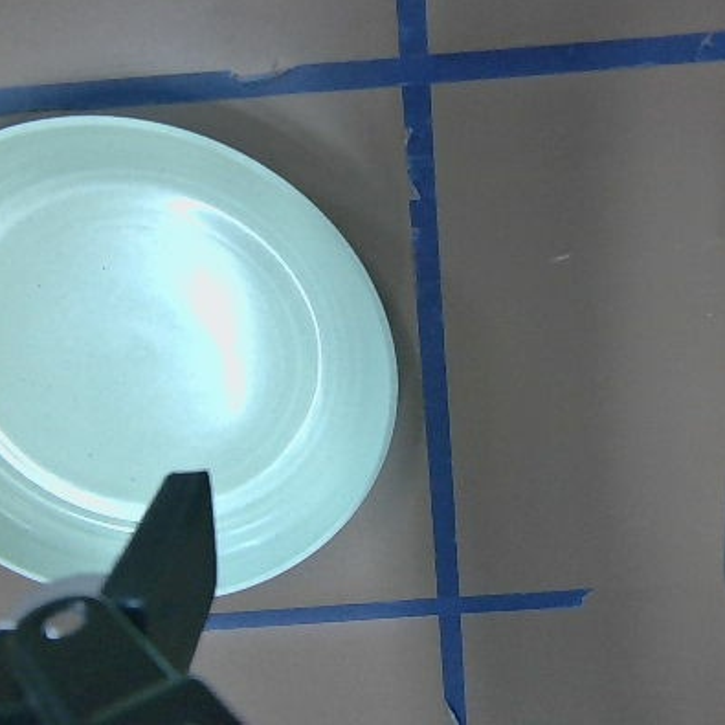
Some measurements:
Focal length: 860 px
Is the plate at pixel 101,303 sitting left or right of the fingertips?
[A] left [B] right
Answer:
A
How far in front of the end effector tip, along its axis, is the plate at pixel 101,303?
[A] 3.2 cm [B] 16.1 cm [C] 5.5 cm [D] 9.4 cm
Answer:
B
